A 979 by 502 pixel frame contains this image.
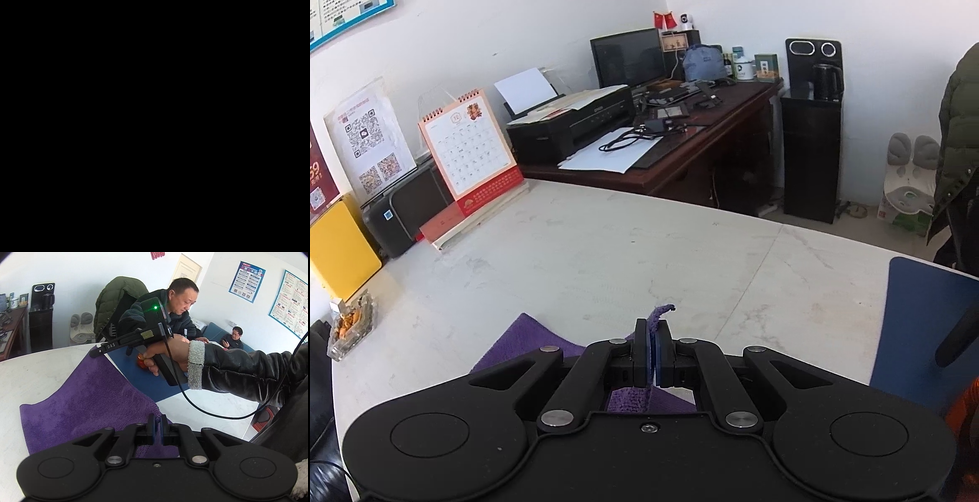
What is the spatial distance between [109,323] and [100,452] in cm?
131.7

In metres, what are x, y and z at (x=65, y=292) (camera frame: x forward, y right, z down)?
(1.281, -1.163, -1.133)

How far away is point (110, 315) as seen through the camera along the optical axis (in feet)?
3.729

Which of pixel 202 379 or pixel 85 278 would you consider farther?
pixel 85 278

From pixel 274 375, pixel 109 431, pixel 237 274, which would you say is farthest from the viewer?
pixel 237 274

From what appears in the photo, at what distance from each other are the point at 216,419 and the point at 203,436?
1.335 ft

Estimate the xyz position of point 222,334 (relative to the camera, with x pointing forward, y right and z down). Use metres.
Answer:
(2.707, 1.411, -1.009)

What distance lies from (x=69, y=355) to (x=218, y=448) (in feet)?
1.857

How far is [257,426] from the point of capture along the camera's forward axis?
1.899 metres

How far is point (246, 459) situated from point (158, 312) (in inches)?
11.10

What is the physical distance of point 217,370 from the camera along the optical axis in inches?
10.91

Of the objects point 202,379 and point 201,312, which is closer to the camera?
point 202,379

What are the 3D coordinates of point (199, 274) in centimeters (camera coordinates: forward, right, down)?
(238.2, 93.1, -234.1)

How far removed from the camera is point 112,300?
1065 mm

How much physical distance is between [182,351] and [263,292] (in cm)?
323.1

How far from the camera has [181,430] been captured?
0.092 meters

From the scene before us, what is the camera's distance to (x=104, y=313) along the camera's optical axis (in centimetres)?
111.0

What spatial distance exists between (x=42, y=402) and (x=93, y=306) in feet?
6.182

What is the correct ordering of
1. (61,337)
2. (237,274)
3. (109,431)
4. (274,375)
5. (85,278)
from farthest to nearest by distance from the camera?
(237,274) → (61,337) → (85,278) → (274,375) → (109,431)

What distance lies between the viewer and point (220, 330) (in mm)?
2732

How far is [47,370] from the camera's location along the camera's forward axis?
14.77 inches

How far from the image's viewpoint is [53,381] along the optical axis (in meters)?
0.353

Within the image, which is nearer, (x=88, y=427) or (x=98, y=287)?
(x=88, y=427)
